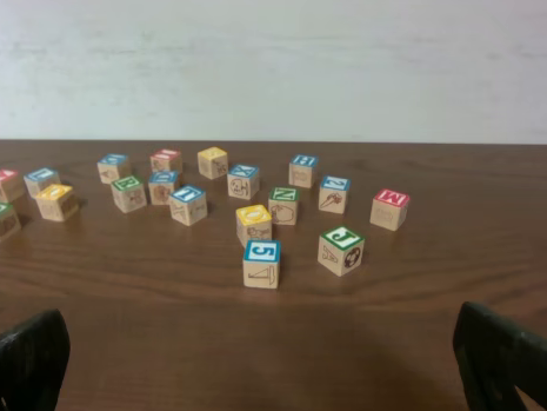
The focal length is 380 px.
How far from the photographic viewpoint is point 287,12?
0.521 meters

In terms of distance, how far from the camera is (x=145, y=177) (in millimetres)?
512

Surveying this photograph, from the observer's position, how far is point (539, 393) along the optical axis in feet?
0.229

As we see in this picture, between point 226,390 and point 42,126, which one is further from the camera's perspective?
point 42,126

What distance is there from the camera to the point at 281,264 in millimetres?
368

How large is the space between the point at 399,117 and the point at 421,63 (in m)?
0.082

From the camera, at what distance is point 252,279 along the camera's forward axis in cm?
33.6

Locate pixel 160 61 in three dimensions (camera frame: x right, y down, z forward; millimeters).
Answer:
(-169, -214, 558)

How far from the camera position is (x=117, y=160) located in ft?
1.585

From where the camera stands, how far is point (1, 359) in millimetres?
68

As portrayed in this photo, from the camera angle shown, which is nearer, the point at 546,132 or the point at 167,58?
the point at 167,58

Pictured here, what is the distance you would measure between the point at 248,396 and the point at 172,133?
46.2 centimetres

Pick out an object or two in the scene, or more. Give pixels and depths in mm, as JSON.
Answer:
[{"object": "red-lettered cube", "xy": [388, 207], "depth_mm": 406}]

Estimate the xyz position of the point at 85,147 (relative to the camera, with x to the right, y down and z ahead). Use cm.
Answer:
(-30.3, -9.3, 59.7)

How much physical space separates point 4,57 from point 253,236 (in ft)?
1.655

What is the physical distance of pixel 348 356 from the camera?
0.928ft

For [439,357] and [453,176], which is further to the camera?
[453,176]

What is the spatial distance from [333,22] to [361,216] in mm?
277
